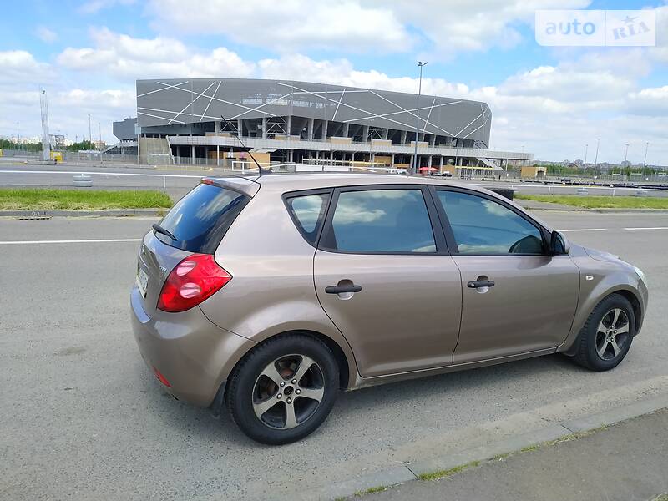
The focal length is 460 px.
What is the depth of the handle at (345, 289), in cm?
250.0
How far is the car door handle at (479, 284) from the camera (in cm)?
291.1
